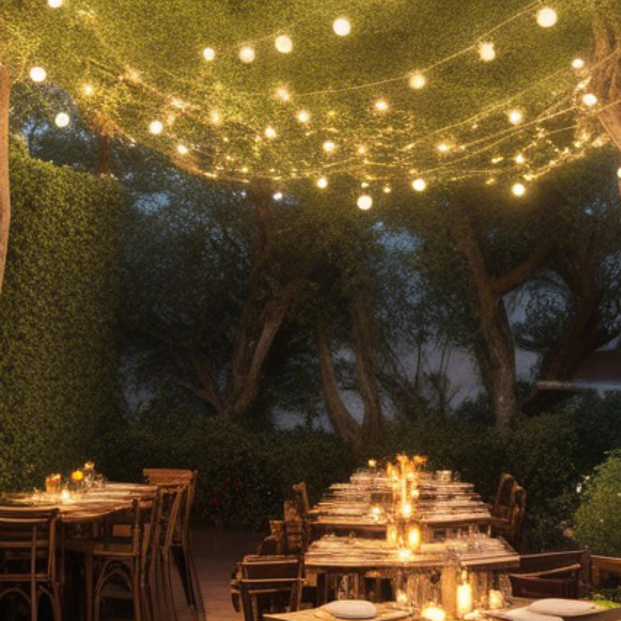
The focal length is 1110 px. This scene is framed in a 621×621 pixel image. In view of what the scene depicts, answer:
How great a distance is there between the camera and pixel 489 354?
13093 millimetres

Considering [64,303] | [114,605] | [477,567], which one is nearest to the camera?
[477,567]

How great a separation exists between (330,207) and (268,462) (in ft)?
10.4

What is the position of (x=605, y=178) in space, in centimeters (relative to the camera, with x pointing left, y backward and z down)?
(-336, -1249, -150)

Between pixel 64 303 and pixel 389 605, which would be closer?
pixel 389 605

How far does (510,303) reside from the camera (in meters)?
14.1

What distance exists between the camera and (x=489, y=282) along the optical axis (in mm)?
12831

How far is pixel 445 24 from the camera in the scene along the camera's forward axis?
31.9 feet

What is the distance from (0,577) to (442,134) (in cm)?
594

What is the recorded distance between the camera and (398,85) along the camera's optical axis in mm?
10452

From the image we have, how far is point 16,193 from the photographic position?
988 cm

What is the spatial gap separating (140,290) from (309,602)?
7961 mm

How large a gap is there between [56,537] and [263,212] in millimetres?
7428

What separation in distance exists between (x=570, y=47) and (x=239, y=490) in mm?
5669

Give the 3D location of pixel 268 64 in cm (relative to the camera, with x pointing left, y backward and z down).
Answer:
(38, -1030, -229)

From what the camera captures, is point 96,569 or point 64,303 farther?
point 64,303

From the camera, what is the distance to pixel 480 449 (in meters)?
11.0

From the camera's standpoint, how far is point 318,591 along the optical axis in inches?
254

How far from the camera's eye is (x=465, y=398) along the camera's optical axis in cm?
1462

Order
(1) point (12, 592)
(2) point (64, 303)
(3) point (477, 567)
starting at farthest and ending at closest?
1. (2) point (64, 303)
2. (1) point (12, 592)
3. (3) point (477, 567)

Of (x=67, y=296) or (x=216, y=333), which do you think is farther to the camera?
(x=216, y=333)

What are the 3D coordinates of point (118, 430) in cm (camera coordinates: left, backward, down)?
(212, -1238, 133)

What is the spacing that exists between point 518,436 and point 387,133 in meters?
3.25
